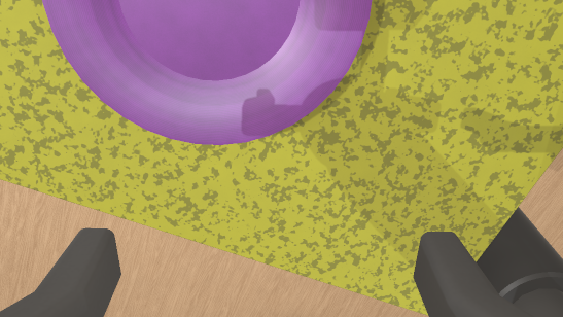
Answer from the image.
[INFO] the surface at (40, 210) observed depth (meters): 1.520
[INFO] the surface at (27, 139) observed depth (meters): 0.372
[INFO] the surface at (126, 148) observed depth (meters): 0.377
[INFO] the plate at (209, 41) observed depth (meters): 0.334
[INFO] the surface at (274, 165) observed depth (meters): 0.386
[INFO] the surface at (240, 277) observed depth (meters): 1.660
